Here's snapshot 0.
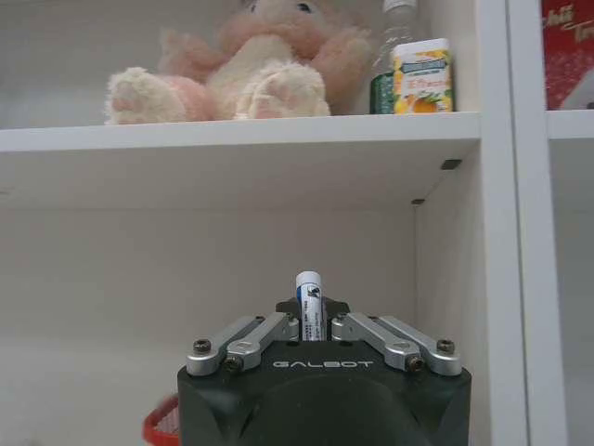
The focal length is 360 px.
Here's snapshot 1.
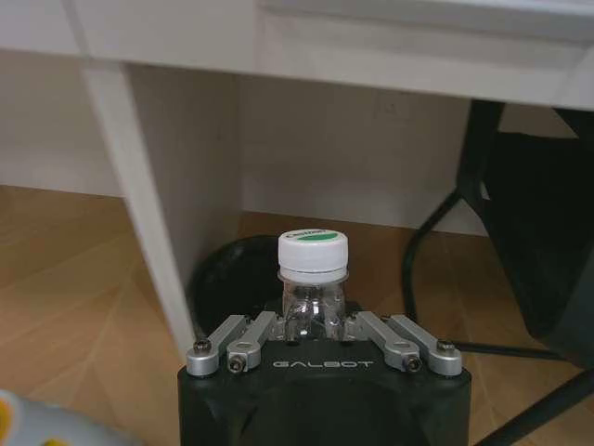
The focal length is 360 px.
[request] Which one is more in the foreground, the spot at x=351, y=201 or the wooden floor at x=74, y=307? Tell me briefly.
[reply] The wooden floor at x=74, y=307 is closer.
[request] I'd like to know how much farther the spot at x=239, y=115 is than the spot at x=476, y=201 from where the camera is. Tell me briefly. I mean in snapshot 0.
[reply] 0.054 metres, approximately.
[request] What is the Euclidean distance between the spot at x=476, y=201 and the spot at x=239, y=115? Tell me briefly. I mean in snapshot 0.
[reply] Just about 0.179 metres.
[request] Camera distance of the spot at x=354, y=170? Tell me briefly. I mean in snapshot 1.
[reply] The camera is 1.017 metres from the spot at x=354, y=170.
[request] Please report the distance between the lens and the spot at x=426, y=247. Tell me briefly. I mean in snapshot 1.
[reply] Its depth is about 1.095 metres.
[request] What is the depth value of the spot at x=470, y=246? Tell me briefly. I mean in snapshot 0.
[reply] That's 0.238 metres.
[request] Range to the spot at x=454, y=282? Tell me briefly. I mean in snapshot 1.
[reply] The camera is 1.012 metres from the spot at x=454, y=282.
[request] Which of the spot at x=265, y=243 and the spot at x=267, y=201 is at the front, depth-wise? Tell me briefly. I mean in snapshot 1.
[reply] the spot at x=265, y=243
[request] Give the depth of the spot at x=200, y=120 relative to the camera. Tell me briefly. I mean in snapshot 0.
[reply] 0.326 metres.
